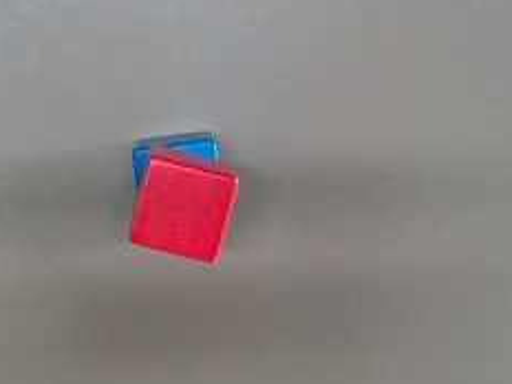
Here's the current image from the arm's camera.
(1) Before I do anything, I need to know how wide the red block at <190, 193> is.
Solution: 50mm
(2) Estimate how far the red block at <190, 193> lies from the blue block at <199, 144> in the physical scene.
Solution: 51mm
